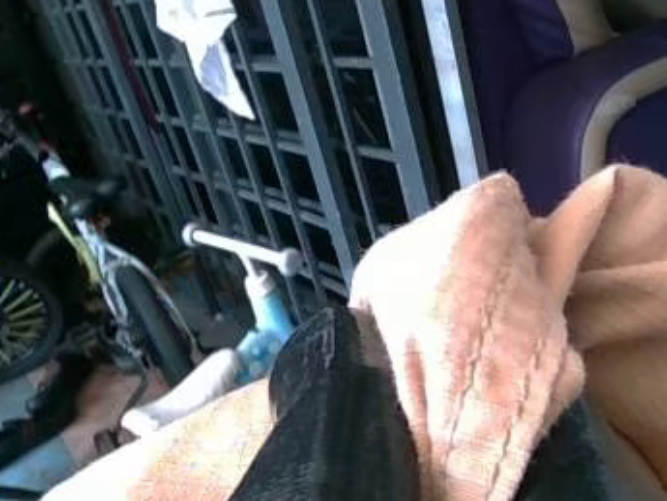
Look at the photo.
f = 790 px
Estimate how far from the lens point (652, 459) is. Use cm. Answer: 8.6
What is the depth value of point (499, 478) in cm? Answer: 6.2
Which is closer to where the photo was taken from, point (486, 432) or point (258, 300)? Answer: point (486, 432)
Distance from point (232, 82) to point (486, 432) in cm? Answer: 129.2
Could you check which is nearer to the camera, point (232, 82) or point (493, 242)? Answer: point (493, 242)
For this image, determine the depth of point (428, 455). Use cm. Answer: 6.5
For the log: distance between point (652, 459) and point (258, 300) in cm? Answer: 127.4
